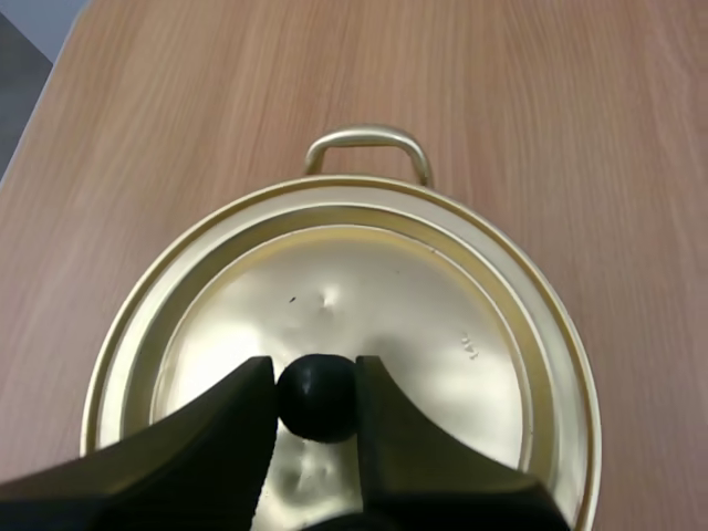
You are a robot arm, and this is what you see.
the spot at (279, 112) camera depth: 28.9 centimetres.
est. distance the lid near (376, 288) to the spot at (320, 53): 22.0 centimetres.
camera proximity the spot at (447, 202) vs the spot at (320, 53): The spot at (447, 202).
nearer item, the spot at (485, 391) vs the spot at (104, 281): The spot at (485, 391).
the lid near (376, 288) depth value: 15.6 centimetres.
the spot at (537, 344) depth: 14.0 centimetres.
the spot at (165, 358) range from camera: 15.7 centimetres.
